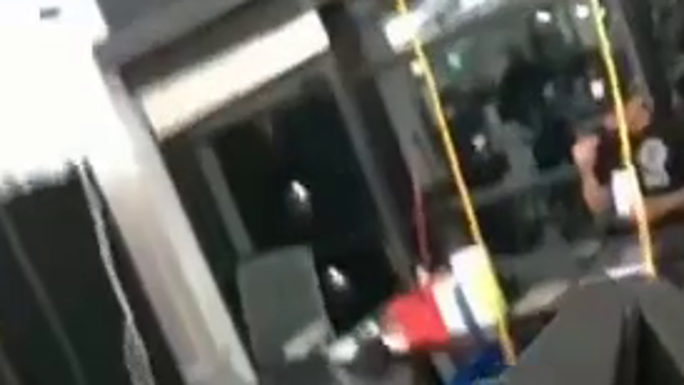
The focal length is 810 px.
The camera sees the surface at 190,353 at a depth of 4.51 metres.
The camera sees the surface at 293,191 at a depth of 4.69 metres.
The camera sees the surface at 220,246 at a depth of 5.08 metres.
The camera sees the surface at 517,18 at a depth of 3.65 metres.
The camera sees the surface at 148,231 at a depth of 4.63 metres.
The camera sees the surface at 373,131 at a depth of 4.30 metres.
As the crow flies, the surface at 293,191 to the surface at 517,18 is 1.68 metres.
